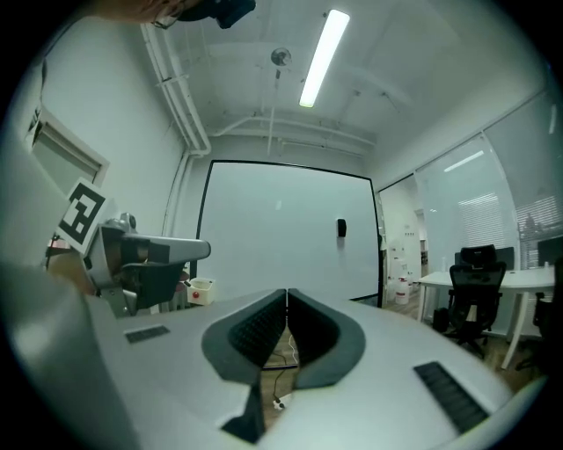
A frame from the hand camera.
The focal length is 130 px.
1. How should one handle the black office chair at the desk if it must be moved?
It should be grasped by its backrest and pushed slowly, keeping it clear of the desk.
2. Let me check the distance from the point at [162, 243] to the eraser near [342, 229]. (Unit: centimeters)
80.4 centimeters.
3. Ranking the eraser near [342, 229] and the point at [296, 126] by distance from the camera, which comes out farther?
The point at [296, 126].
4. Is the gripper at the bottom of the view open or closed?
The gripper appears to be closed, as the tips of its two fingers meet.
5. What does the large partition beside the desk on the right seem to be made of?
Glass panels
